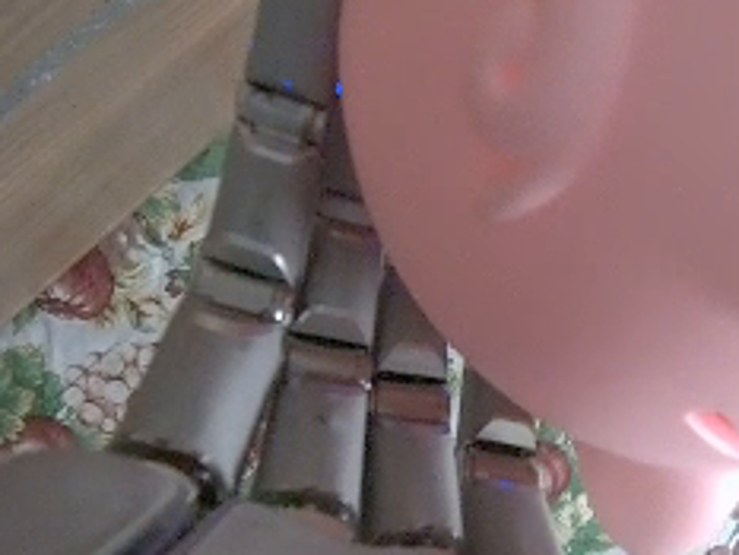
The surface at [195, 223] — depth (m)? Looks like 0.642 metres.
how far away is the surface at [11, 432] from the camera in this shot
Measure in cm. 65.1 centimetres.
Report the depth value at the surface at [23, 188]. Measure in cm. Maybe 46.6 centimetres.
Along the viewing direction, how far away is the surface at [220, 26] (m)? The surface at [220, 26] sits about 0.472 metres away.
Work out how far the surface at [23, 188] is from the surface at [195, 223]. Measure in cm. Roughly 18.3 centimetres.
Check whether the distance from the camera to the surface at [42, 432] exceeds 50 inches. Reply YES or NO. NO
